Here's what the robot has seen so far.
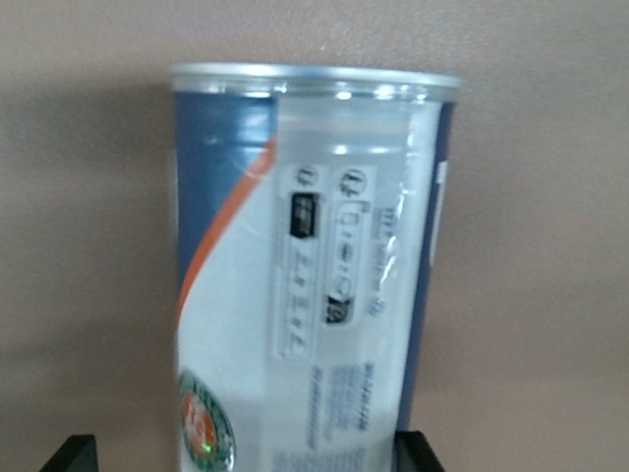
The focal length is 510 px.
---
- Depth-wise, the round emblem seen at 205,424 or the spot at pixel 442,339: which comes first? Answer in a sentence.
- The round emblem seen at 205,424 is in front.
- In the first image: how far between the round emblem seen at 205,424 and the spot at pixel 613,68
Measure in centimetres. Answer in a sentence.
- I'd say 17.3 cm.
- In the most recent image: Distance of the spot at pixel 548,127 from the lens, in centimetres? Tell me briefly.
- Maybe 18.0 cm.
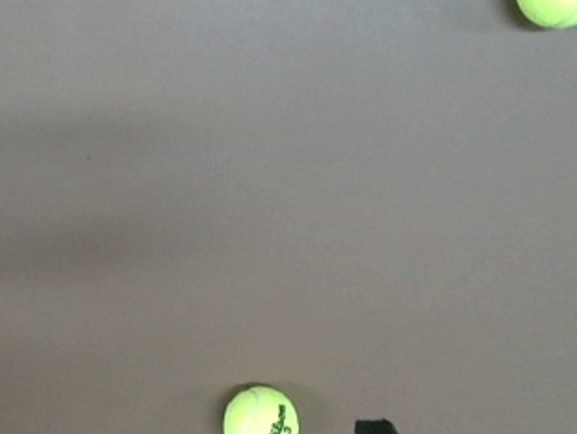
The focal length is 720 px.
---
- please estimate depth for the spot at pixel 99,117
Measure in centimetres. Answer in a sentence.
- That's 60.4 cm.
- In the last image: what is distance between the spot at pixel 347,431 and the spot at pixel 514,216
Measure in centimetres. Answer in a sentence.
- I get 25.6 cm.
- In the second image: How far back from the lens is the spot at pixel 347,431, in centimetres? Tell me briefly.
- About 71.5 cm.
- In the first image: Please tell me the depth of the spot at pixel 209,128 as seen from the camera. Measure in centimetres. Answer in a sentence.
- The spot at pixel 209,128 sits about 11.9 cm away.
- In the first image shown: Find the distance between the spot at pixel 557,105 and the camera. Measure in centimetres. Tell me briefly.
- 17.8 cm.
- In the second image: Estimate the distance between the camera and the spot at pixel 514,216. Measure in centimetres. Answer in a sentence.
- The spot at pixel 514,216 sits about 67.7 cm away.
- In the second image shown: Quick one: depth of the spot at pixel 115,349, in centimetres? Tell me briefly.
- Approximately 66.3 cm.
